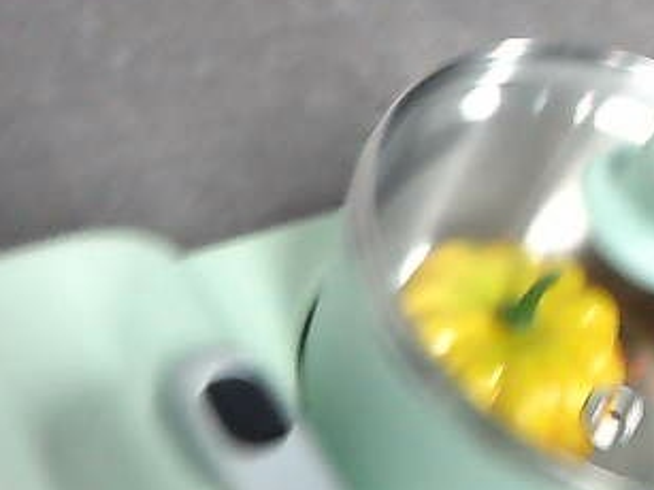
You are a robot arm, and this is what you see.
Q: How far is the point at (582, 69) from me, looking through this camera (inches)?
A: The distance from the camera to the point at (582, 69) comes out to 11.7 inches.
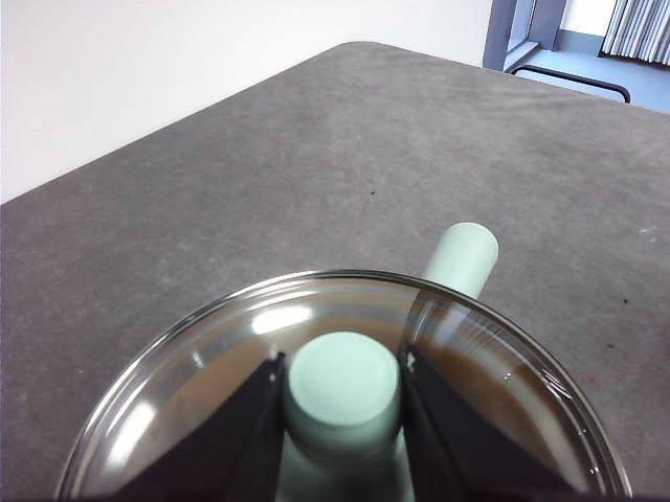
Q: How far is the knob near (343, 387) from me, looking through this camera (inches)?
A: The distance from the camera to the knob near (343, 387) comes out to 4.3 inches.
